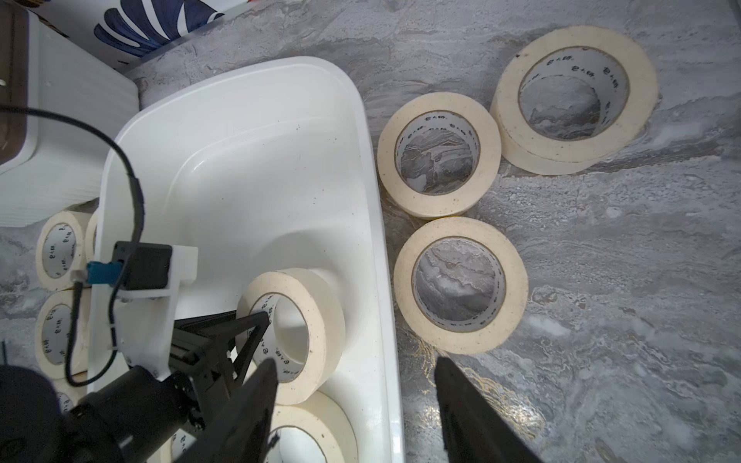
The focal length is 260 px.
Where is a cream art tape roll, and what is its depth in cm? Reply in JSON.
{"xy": [590, 53], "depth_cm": 23.1}
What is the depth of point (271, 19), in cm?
38.4
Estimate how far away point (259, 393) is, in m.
0.079
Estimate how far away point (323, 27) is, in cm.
35.5
